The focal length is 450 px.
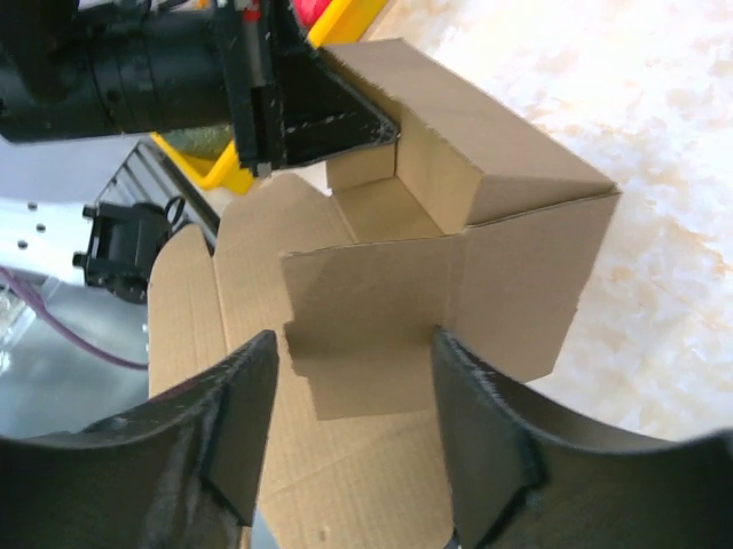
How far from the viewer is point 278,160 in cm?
24.7

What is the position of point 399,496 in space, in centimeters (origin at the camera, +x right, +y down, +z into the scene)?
(1.3, 8.3, 17.0)

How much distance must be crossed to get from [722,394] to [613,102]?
0.234 metres

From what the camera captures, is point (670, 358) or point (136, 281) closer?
point (670, 358)

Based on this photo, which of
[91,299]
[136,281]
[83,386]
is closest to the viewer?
[136,281]

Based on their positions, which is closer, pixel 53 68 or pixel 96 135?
pixel 53 68

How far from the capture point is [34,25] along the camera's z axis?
165 millimetres

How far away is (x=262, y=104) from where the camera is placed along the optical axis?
227 mm

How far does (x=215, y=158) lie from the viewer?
0.521 m

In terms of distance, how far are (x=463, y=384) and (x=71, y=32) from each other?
21.4 cm

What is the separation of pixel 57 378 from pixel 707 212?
30.21 inches

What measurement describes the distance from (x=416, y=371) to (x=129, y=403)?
50.2 cm

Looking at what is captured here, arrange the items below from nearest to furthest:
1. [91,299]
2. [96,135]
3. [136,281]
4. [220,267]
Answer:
[96,135], [220,267], [136,281], [91,299]

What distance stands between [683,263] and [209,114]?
1.054 ft

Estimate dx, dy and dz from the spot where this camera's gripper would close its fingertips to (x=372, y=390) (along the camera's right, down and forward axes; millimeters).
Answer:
(6, 21, 15)

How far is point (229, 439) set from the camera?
0.304 ft

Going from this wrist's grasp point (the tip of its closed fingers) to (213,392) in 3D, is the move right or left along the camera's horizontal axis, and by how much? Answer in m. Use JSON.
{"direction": "left", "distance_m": 0.028}

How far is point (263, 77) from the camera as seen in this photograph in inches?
8.42

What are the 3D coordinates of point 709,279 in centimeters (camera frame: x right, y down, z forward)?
(23.3, 0.1, 30.1)

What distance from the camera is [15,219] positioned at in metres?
0.372

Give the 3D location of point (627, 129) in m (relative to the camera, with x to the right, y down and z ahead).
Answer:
(0.207, -0.118, 0.352)

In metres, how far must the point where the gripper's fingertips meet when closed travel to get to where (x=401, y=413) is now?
0.056

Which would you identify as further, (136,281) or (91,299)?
(91,299)

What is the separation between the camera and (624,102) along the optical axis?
1.176ft

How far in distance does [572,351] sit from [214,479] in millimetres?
306

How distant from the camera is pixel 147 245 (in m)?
0.417

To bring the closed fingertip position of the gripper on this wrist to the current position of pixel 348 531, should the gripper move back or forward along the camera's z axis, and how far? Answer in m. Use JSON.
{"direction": "forward", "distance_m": 0.020}
